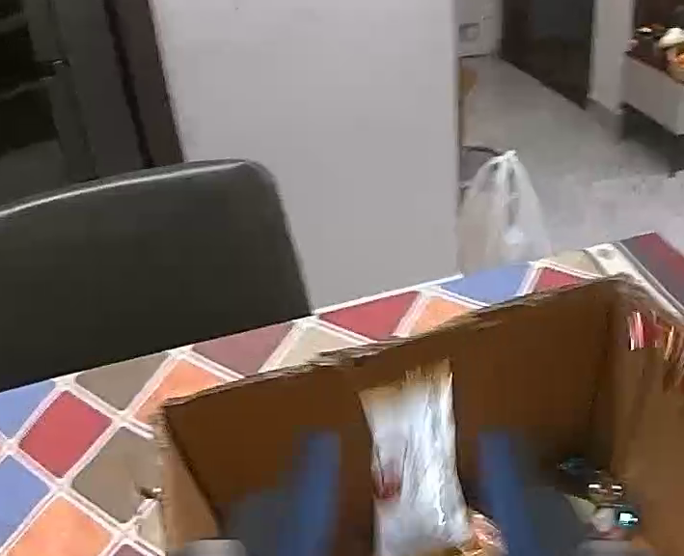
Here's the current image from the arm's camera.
Would you say pixel (507, 118) sits under 1400 mm away from the camera? (Y/N)
=> N.
closest to cam between pixel (629, 78) and pixel (657, 241)?
=> pixel (657, 241)
Work out how far pixel (362, 363) is from the camera's viewpoint. Use millimetres. Leave out the unit.
=> 254
What's the camera depth reading for pixel (71, 206), in millimetres? Leave out the unit.
=> 525
What's the range from the camera to pixel (206, 320), in millimetres? Leave out the unit.
=> 553
Pixel (588, 168) is less than 3500 mm from camera, true? (Y/N)
=> Y.
How far from pixel (71, 206) is pixel (629, 78), in millimetres? Leave out the unit.
=> 2214
